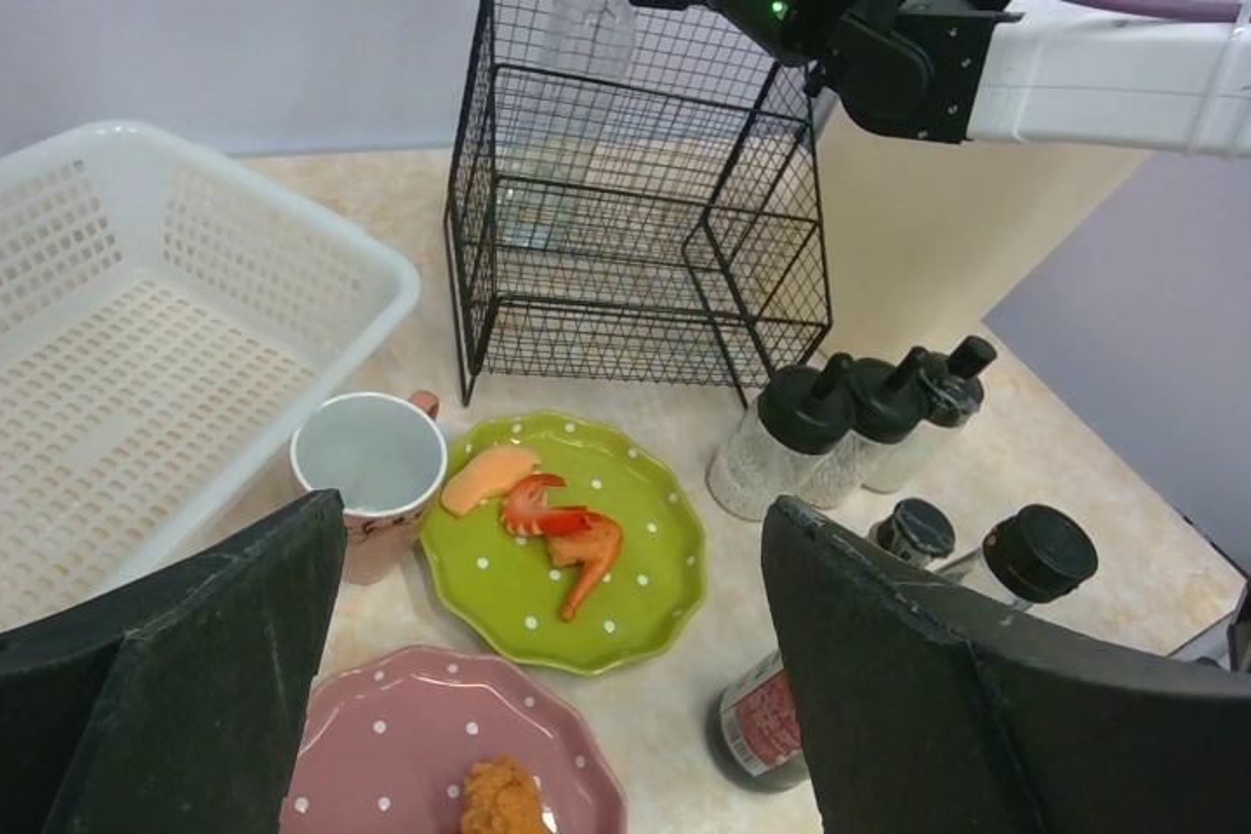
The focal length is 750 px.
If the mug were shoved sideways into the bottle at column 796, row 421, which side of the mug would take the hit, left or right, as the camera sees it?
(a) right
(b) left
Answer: (a) right
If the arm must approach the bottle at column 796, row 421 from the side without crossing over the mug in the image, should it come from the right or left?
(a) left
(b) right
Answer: (b) right
